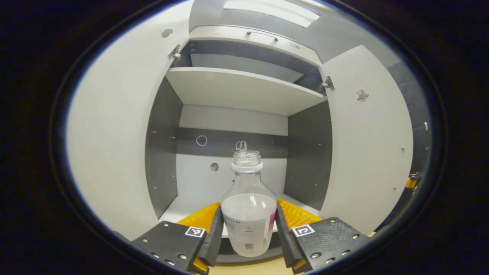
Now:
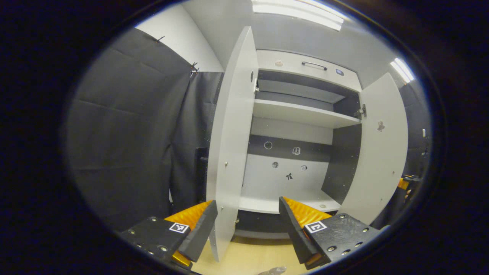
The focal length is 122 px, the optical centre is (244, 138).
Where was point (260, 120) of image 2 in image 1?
[190, 108]
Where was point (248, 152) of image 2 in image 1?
[176, 152]
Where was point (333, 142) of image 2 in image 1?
[289, 133]
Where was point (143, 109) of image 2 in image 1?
out of view
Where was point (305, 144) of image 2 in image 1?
[252, 137]
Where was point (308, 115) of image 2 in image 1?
[251, 91]
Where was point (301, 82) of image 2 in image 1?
[244, 55]
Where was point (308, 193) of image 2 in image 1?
hidden
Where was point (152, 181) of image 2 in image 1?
out of view
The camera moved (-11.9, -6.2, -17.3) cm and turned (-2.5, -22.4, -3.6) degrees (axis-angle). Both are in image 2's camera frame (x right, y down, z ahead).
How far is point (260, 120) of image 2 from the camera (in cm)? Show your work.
Match in image 1: (190, 108)
Lens distortion: too large to triangulate
Depth by eye ≈ 68.7 cm
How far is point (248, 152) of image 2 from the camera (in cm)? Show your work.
Match in image 1: (176, 152)
Lens distortion: too large to triangulate
Depth by eye ≈ 69.4 cm
